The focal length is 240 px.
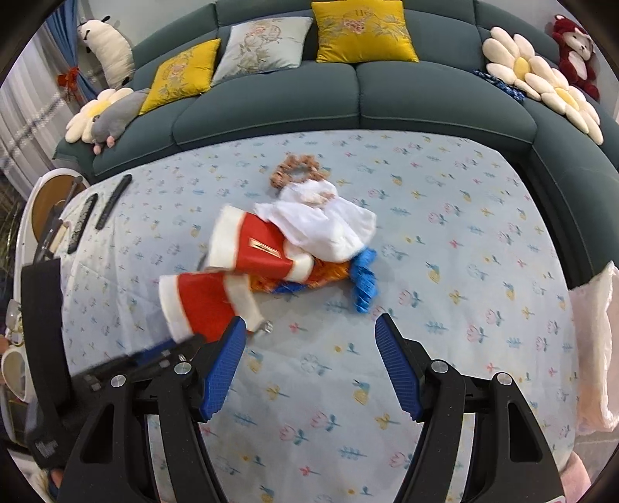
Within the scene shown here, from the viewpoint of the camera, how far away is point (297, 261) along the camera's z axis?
0.666 feet

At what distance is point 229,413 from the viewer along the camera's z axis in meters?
0.178

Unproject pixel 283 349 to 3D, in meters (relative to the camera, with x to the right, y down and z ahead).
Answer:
(-0.024, 0.080, 0.205)

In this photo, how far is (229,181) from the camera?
0.339m

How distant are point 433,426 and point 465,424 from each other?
0.165 m

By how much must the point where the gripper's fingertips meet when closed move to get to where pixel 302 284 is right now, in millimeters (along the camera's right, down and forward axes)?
(-9, -13, 97)

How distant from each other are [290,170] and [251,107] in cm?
54.8

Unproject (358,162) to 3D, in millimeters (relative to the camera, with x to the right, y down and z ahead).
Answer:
(68, -139, 318)

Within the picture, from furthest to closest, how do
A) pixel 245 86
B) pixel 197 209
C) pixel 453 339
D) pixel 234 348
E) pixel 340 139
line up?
1. pixel 245 86
2. pixel 340 139
3. pixel 197 209
4. pixel 453 339
5. pixel 234 348

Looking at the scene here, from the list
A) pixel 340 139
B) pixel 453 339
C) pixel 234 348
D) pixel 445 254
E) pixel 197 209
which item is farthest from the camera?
pixel 340 139

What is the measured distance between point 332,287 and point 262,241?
0.081 m

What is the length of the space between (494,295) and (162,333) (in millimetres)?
364

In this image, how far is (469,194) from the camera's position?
0.263 m

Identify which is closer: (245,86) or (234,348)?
(234,348)

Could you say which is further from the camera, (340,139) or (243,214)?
(340,139)

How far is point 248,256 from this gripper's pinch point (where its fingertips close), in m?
0.085

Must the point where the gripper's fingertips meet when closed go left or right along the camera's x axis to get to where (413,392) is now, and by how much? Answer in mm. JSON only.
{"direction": "right", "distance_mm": 35}

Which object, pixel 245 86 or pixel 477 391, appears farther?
pixel 245 86

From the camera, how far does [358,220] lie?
207 mm

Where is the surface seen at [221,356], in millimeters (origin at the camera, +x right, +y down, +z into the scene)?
(-36, 39, 88)

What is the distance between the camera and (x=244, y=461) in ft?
0.501

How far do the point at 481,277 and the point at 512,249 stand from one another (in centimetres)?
7.0

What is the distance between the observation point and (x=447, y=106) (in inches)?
21.58

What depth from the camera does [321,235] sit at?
0.193 metres

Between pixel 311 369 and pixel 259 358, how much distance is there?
0.160ft

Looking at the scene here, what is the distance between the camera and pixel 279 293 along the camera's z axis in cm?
23.4

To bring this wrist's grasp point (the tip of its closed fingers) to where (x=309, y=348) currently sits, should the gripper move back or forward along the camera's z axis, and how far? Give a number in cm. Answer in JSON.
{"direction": "forward", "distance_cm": 7.4}
